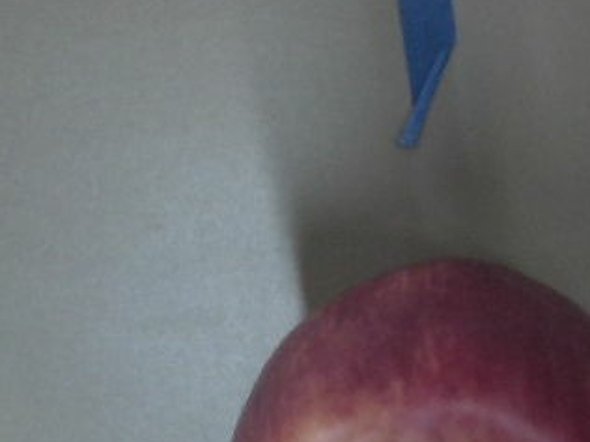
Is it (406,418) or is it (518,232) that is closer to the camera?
(406,418)

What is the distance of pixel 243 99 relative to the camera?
0.166 meters

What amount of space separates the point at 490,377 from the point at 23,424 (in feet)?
0.388

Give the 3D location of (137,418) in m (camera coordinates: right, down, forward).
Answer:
(-0.033, 0.041, 0.191)

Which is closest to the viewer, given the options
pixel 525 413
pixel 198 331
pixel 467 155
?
pixel 525 413

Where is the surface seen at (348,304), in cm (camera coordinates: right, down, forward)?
(0.9, 1.4, 14.5)

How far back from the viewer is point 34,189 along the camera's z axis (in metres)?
0.180

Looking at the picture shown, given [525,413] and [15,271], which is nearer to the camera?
[525,413]

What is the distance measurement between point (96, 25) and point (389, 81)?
0.056 metres

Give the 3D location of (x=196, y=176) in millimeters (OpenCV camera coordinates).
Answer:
(-19, -9, 172)

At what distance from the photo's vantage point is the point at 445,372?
0.387 ft

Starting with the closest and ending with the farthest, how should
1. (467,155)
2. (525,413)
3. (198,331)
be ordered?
(525,413), (467,155), (198,331)

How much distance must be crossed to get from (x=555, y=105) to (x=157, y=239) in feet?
0.269

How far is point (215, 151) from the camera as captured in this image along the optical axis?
0.170 metres

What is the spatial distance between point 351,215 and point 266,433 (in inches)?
2.13

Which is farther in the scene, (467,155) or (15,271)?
(15,271)

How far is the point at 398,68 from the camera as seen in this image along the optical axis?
158 mm

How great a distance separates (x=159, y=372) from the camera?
18.7 centimetres

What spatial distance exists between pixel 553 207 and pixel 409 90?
0.115 feet

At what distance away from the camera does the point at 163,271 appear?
0.180 metres

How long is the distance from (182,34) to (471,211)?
6.4 centimetres

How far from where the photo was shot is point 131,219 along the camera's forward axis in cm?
17.8

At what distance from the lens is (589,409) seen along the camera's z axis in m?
0.116
